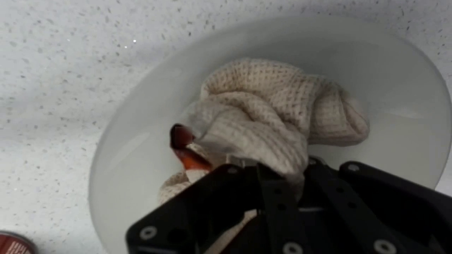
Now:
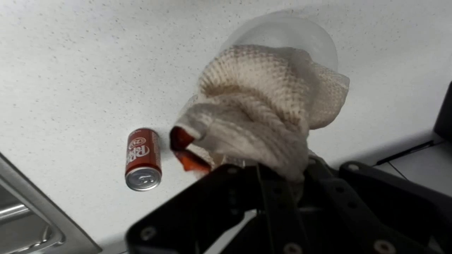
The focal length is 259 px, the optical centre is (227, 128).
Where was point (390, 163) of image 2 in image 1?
out of view
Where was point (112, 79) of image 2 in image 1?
out of view
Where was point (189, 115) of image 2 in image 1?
moved
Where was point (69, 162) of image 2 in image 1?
out of view
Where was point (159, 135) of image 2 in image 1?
[37, 245]
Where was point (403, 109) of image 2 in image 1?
out of view
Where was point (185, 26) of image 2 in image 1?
[78, 31]
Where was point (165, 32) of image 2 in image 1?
[28, 39]
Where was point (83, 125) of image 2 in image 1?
out of view
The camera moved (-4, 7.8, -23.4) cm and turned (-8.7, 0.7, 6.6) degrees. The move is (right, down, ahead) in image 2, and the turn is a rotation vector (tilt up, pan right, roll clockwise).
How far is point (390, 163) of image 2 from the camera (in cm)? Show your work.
Match in image 1: out of view, so can't triangulate
Estimated depth ≈ 71.7 cm
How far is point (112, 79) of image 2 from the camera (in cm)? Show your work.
Match in image 1: out of view, so can't triangulate
Estimated depth ≈ 40.6 cm
